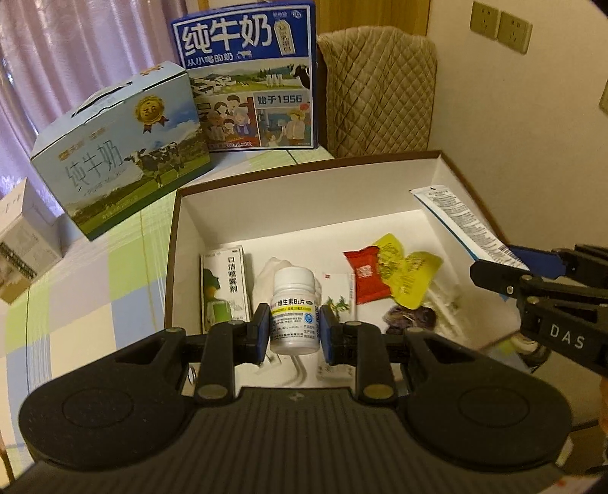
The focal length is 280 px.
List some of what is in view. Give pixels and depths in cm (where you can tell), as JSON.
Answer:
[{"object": "smaller box", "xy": [23, 243]}, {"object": "checkered tablecloth", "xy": [95, 285], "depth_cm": 36.4}, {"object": "open white storage box", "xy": [304, 205], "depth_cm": 36.6}, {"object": "white cloth", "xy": [272, 270]}, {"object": "red candy packet", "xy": [367, 279], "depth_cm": 32.9}, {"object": "white vitamin bottle", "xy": [295, 304], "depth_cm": 14.4}]

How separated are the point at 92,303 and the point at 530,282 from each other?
0.504 metres

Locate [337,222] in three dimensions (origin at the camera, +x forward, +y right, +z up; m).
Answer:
(0.407, 0.059, 0.030)

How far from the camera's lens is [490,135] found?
24.09 inches

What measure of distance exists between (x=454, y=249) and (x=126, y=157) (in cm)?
50.2

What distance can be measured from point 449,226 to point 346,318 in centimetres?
15.9

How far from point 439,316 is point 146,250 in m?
0.418

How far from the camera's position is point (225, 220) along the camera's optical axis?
1.181ft

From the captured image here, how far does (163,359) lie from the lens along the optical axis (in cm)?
7.2

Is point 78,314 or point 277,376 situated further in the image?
point 78,314

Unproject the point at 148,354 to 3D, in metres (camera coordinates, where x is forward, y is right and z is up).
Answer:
(0.081, -0.050, -0.037)

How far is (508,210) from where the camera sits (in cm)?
66.1

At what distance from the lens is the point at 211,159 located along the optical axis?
0.521 meters

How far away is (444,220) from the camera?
0.613ft

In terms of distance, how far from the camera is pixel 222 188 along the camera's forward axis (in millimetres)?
317

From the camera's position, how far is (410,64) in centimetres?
58.8

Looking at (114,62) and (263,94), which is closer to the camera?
(263,94)

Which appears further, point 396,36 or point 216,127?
point 396,36
